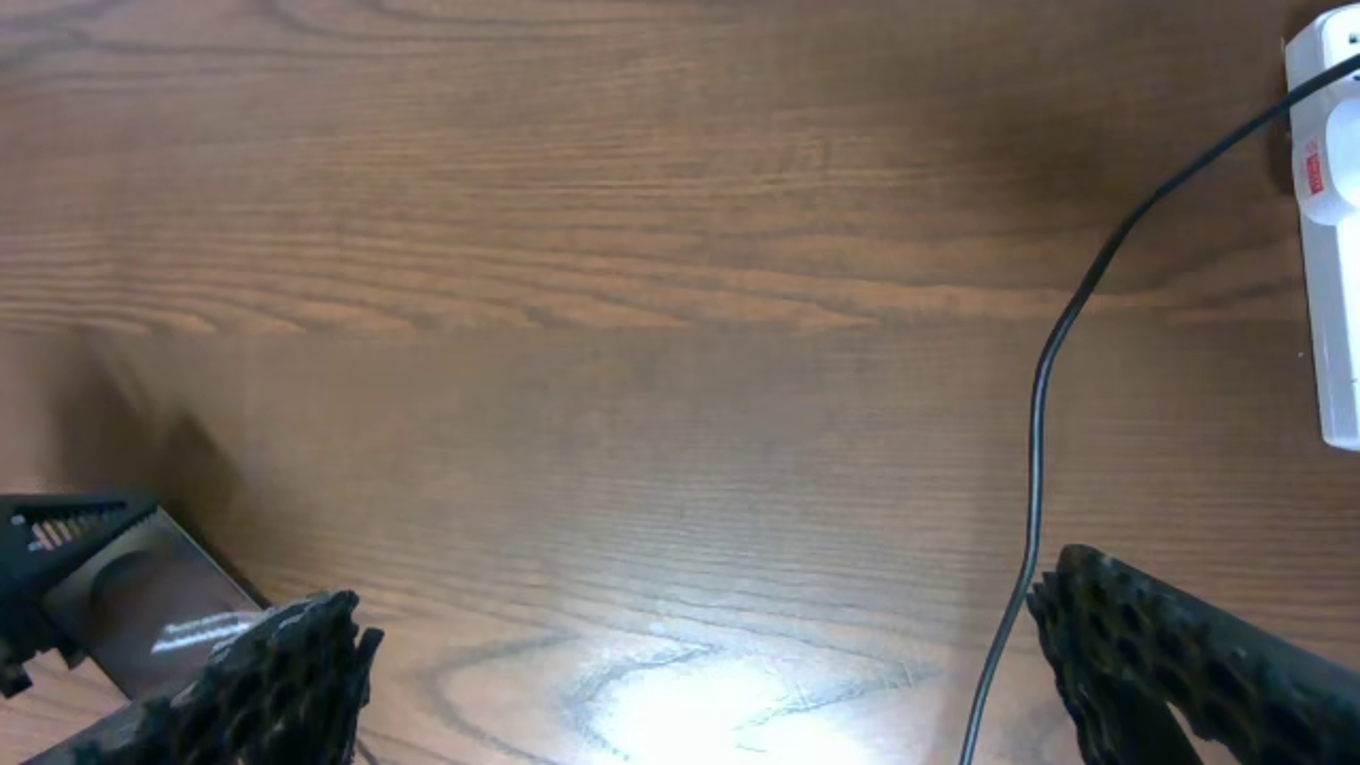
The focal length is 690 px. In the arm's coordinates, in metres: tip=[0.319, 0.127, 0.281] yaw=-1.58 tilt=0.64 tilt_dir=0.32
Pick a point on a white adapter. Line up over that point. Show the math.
White adapter: at (1324, 115)
Where the gripper would land: (801, 537)
Gap right in the image ≈ 0.234 m
Gap up in the image ≈ 0.187 m
Image right, in the arm's axes = (cos(yaw), sin(yaw)) = (cos(-1.58), sin(-1.58)) = (-0.009, -1.000)
Image up, in the arm's axes = (-sin(yaw), cos(yaw)) = (1.000, -0.009)
Move = gap right × image right + gap up × image up = 0.234 × (-0.009, -1.000) + 0.187 × (1.000, -0.009) = (0.185, -0.236) m
Target = tip + move = (0.319, 0.127) + (0.185, -0.236) = (0.504, -0.109) m
Distance to move = √(0.185² + (-0.236)²) = 0.300 m
Lined up before the move (within 0.02 m)? 0.300 ≥ 0.02, so no
